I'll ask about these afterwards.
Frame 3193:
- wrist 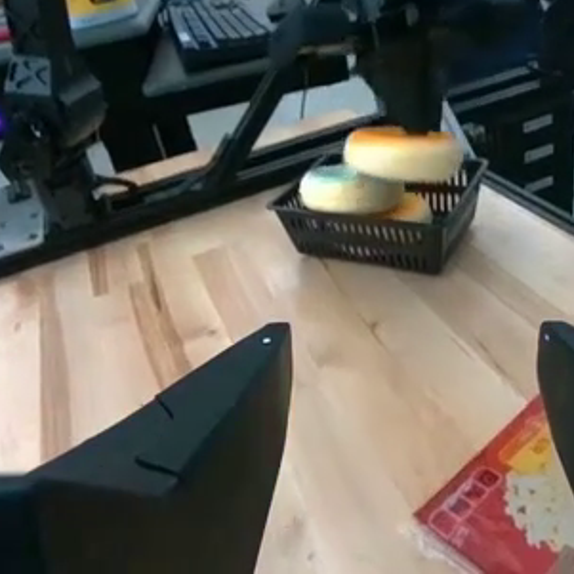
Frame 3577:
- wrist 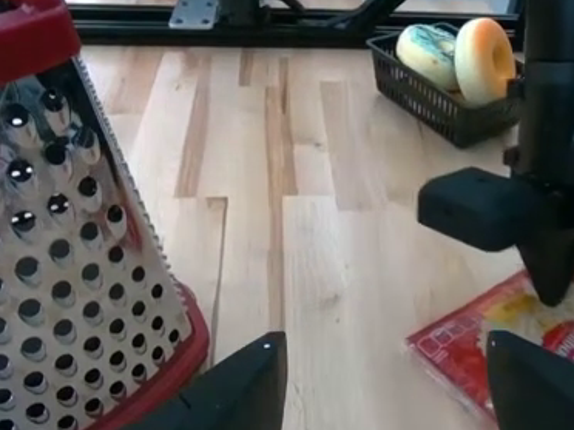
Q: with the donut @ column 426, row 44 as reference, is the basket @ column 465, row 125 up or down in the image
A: down
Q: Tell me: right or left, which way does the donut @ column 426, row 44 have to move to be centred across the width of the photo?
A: left
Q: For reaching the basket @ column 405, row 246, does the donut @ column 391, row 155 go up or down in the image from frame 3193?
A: down
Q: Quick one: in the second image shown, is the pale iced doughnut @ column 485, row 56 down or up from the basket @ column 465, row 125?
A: up
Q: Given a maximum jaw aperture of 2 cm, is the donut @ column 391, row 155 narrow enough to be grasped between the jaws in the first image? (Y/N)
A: N.
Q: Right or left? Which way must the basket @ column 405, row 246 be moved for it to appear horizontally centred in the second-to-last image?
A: left
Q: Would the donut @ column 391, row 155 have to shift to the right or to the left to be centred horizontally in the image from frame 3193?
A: left
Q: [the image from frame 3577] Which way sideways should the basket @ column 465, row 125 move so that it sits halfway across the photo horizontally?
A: left
